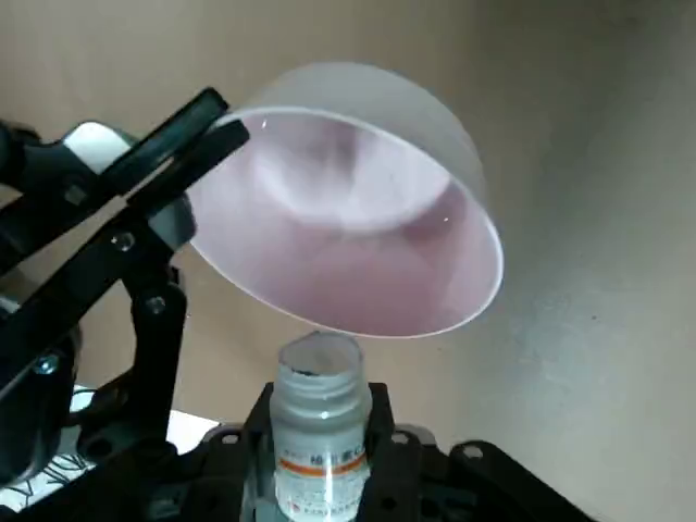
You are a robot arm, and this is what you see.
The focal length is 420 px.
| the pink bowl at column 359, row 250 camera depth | 0.204 m |
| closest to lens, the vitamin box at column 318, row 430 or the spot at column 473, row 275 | the vitamin box at column 318, row 430 |
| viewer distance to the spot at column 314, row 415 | 0.121 m |
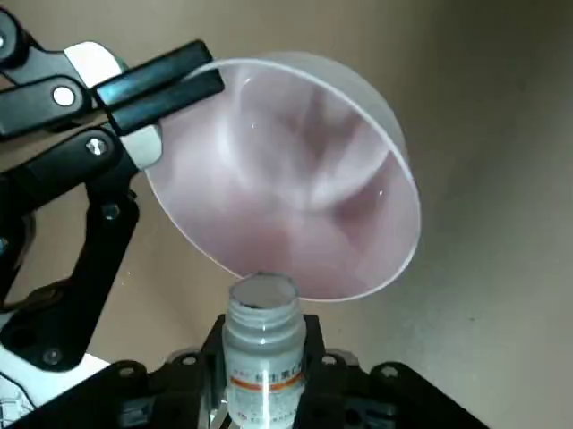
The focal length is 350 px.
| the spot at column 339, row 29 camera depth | 0.290 m |
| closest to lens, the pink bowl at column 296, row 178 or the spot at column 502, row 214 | the pink bowl at column 296, row 178 |
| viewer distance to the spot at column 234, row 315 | 0.124 m |
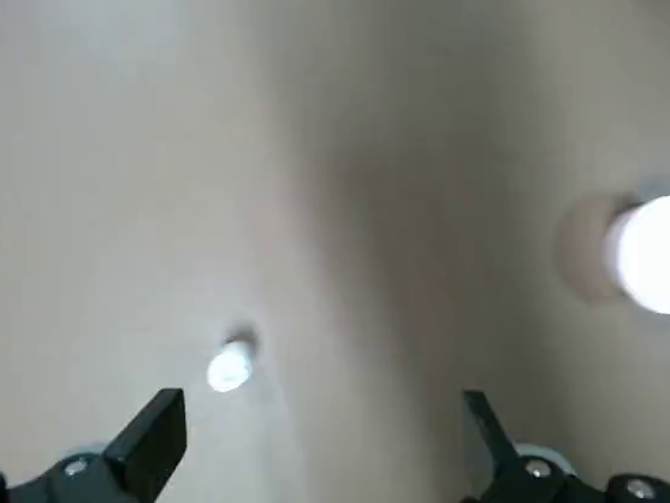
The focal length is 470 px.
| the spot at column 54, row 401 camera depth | 0.477 m |
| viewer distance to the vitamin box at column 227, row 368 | 0.435 m |
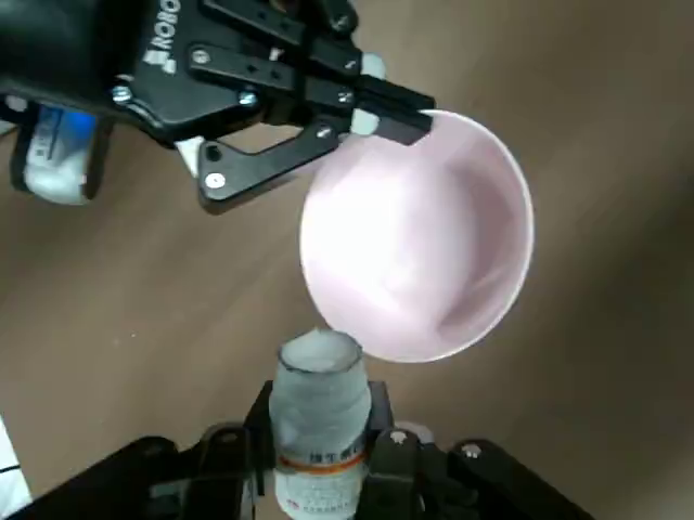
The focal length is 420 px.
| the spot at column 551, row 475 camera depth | 0.323 m |
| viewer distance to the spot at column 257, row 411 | 0.127 m |
